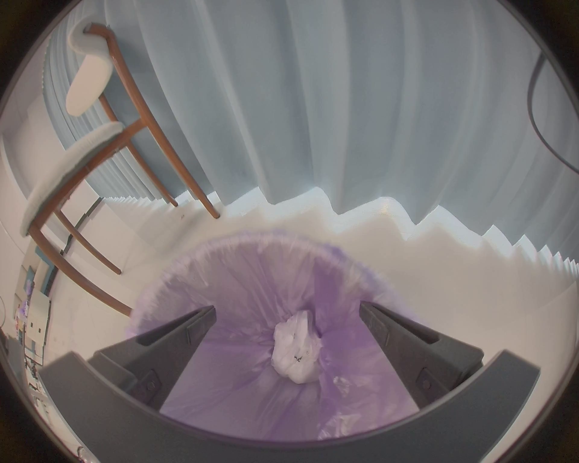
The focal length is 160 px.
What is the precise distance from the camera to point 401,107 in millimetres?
220

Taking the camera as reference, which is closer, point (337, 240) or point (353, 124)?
point (353, 124)

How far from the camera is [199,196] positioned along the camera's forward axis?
47.4 centimetres

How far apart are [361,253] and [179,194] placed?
32.23 inches

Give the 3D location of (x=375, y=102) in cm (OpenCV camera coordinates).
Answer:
(15.6, -23.3, 20.8)

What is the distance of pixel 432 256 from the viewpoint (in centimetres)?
30.4

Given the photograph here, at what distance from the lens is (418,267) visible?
0.987 ft

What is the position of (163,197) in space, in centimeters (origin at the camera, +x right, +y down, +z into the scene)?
(-61.7, -16.7, 62.8)

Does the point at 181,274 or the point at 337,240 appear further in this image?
the point at 337,240

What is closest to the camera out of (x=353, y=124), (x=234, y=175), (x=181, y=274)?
(x=181, y=274)

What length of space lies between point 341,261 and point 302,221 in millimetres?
349

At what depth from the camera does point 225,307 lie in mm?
162

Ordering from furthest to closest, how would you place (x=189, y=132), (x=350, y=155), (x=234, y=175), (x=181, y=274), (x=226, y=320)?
1. (x=234, y=175)
2. (x=189, y=132)
3. (x=350, y=155)
4. (x=226, y=320)
5. (x=181, y=274)

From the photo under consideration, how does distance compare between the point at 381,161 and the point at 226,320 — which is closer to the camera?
the point at 226,320

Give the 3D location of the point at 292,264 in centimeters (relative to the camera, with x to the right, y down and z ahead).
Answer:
(0.3, 2.7, 12.9)

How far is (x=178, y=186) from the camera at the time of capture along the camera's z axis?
0.63 meters

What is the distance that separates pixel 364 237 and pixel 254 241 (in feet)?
1.13

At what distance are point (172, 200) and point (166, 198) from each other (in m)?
0.03

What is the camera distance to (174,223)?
59.2cm

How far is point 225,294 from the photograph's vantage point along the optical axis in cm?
15.6

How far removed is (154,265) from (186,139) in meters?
0.46

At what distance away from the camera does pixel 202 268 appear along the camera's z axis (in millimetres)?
134

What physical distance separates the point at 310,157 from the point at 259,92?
208mm
